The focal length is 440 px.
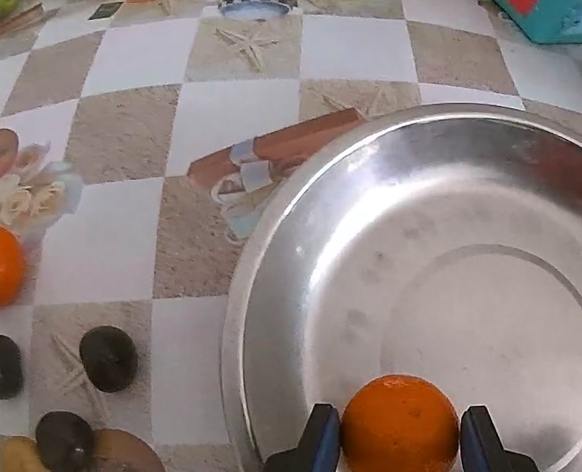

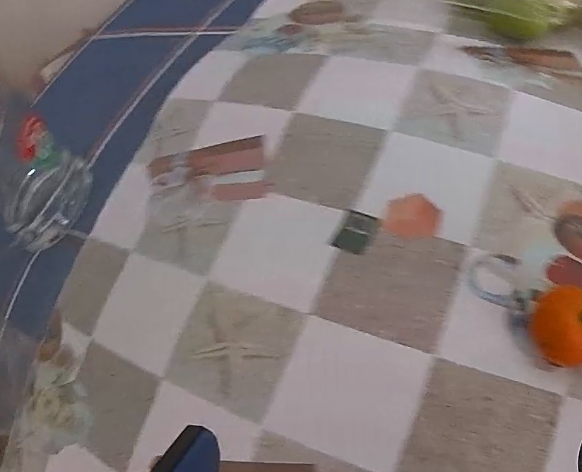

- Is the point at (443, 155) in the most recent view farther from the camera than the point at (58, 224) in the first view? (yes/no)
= yes
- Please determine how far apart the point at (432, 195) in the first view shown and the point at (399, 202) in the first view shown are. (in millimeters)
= 18
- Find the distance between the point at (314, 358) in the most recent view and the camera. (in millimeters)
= 209
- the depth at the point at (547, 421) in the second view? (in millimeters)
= 160
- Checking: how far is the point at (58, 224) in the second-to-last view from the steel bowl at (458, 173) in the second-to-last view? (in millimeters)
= 204
